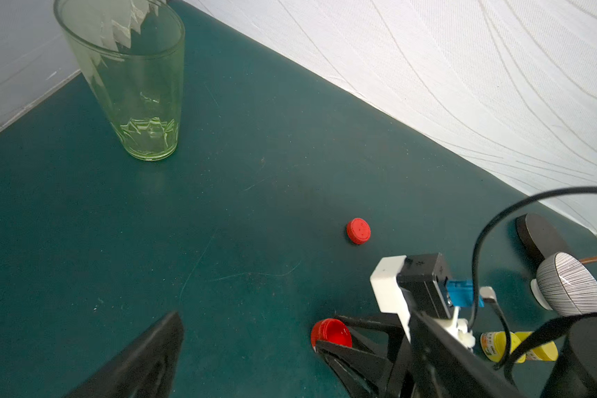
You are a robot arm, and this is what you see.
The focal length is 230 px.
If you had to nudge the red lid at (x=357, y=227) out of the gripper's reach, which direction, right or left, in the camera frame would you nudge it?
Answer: Right
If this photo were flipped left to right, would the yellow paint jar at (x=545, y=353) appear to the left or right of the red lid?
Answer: Left
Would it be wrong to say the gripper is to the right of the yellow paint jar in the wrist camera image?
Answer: Yes
